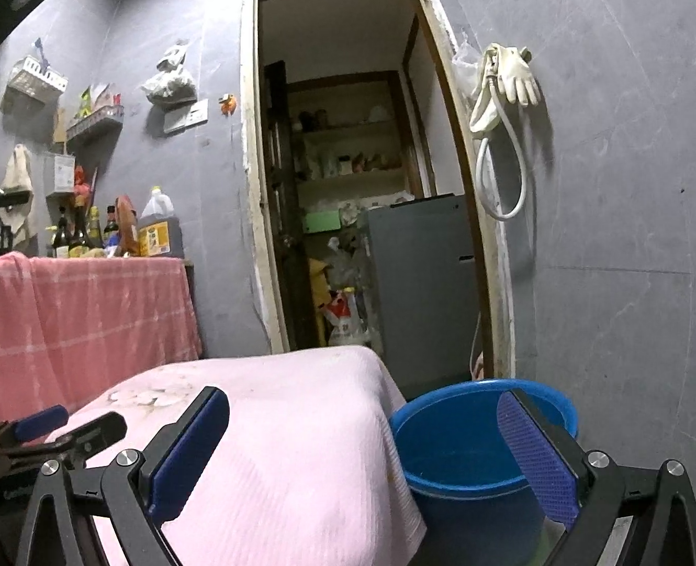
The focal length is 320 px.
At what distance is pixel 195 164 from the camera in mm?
913

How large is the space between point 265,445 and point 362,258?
1339 millimetres

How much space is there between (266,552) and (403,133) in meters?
2.347

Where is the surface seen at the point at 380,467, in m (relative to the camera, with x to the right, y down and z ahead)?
(0.028, 0.165, 0.254)

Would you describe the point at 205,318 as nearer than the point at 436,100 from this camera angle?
Yes

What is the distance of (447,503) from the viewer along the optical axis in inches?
10.39

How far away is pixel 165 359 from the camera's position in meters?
0.687

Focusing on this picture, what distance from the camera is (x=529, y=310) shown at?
924 millimetres

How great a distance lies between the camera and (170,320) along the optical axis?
73.7 centimetres

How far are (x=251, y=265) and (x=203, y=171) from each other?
1.150 feet

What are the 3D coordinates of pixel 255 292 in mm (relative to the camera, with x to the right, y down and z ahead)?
(-278, 27, 943)

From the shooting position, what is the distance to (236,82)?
0.903 meters

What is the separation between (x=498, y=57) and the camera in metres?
0.672

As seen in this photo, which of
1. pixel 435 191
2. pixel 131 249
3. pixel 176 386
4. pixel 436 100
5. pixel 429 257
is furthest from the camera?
pixel 435 191

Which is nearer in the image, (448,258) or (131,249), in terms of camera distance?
(131,249)

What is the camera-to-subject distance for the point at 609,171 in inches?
19.37

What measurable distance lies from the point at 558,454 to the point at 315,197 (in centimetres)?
223.2

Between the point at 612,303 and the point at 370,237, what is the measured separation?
0.929m

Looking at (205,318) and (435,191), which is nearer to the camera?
(205,318)

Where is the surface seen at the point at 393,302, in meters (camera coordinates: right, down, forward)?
(0.184, 0.078, 1.302)

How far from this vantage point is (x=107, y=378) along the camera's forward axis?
0.465 meters

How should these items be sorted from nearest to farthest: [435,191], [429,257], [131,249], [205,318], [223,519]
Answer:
[223,519], [131,249], [205,318], [429,257], [435,191]

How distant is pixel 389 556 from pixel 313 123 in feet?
8.011
